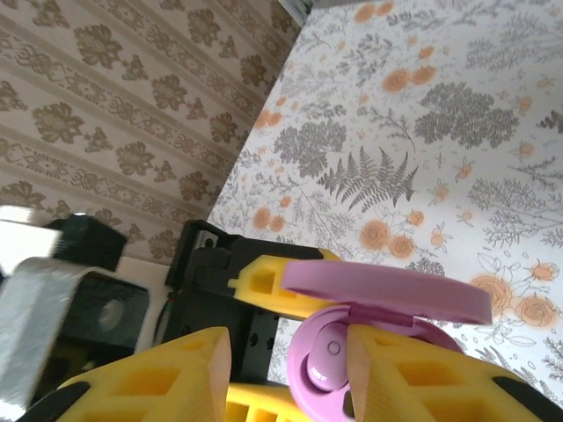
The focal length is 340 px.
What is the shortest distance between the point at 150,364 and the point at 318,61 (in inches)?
25.88

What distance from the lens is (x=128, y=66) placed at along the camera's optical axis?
1.942 ft

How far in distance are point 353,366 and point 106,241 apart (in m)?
0.09

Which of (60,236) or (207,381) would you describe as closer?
(207,381)

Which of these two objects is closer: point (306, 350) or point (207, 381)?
point (207, 381)

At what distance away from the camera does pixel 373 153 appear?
49.6 centimetres

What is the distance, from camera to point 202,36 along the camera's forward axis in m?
0.66

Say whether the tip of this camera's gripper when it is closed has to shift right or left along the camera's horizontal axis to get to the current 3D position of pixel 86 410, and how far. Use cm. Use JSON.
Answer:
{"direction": "left", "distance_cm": 3.4}

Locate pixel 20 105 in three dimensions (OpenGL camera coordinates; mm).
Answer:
(-400, 159, -515)

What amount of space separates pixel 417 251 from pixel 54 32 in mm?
608

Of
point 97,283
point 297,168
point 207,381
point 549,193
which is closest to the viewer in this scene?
point 207,381

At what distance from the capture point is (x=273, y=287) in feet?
0.44

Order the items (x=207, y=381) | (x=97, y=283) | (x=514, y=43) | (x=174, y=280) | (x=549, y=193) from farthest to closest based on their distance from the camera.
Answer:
1. (x=514, y=43)
2. (x=549, y=193)
3. (x=174, y=280)
4. (x=97, y=283)
5. (x=207, y=381)

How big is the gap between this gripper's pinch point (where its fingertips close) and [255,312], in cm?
8.3

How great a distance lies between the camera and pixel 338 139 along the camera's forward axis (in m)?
0.55

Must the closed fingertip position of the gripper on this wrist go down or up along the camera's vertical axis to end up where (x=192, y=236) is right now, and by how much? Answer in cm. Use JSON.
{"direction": "up", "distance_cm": 2.3}

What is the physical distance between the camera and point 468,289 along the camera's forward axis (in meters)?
0.08

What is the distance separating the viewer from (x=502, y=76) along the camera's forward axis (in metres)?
0.41

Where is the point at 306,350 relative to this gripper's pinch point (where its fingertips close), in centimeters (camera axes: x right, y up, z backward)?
(0.6, -1.2, -2.3)

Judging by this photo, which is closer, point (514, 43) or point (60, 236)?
point (60, 236)

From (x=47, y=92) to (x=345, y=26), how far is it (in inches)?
20.25

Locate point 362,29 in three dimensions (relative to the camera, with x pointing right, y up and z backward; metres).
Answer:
(0.138, 0.317, -0.595)

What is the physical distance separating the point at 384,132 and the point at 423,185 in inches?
4.26

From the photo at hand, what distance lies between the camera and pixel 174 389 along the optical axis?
0.200 feet

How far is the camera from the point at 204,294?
15.2 centimetres

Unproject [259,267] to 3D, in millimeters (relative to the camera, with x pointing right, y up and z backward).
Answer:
(-10, -23, -139)

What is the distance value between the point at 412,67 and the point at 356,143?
13.6 cm
